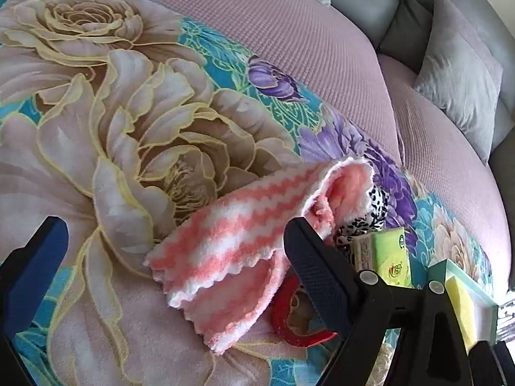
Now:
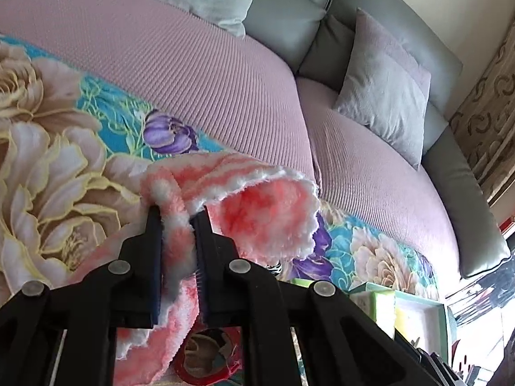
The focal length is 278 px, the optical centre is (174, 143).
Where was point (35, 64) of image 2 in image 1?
[131, 2]
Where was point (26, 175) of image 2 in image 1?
[127, 98]
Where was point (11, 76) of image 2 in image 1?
[107, 10]
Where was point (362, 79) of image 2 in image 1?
[441, 60]
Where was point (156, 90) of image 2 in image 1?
[254, 39]
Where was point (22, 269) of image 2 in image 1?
[116, 196]
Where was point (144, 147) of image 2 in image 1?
[249, 86]
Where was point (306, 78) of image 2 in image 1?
[386, 55]
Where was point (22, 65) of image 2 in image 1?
[117, 1]
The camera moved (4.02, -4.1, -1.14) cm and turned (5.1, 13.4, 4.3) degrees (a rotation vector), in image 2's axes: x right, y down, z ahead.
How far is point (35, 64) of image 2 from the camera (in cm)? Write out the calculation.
Same point in image 1: (131, 2)
Lens distortion: too large to triangulate
Estimated depth ≈ 32.2 cm
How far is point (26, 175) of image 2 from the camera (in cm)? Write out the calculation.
Same point in image 1: (127, 98)
Lens distortion: too large to triangulate
Estimated depth ≈ 21.9 cm
